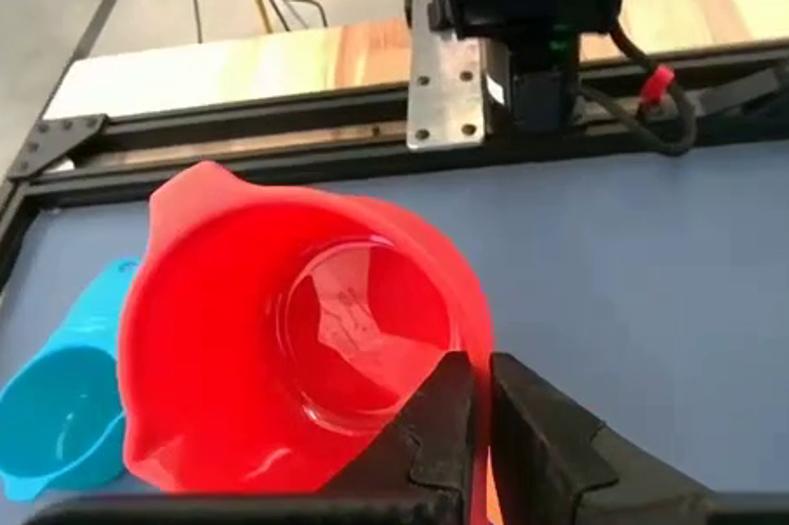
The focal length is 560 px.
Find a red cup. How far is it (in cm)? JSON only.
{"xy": [306, 298], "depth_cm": 14.8}
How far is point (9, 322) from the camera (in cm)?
35.6
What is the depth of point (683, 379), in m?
0.28
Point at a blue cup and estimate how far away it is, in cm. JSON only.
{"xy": [54, 430], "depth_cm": 29.6}
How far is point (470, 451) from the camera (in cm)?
7.0
